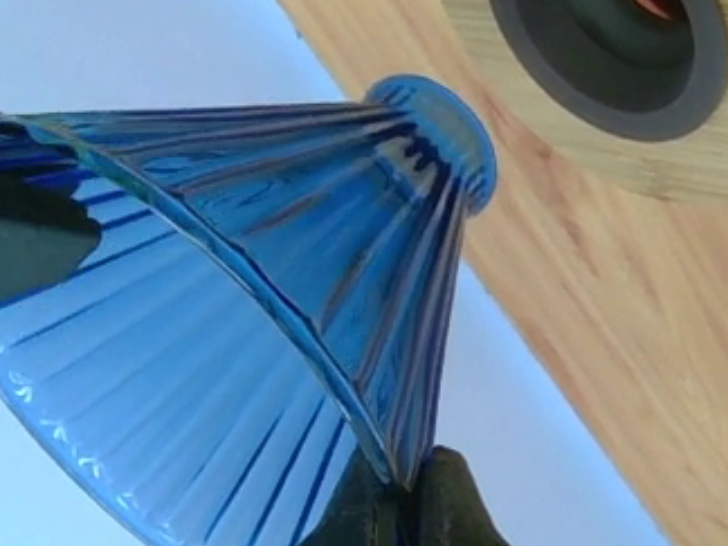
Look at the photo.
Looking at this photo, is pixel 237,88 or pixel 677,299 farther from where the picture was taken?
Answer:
Seen from the camera, of pixel 237,88 and pixel 677,299 the further one is pixel 237,88.
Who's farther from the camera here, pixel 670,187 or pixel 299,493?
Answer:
As for pixel 670,187 and pixel 299,493, the farther away is pixel 670,187.
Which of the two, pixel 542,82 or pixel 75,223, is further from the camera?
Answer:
Of pixel 542,82 and pixel 75,223, the one farther from the camera is pixel 542,82.
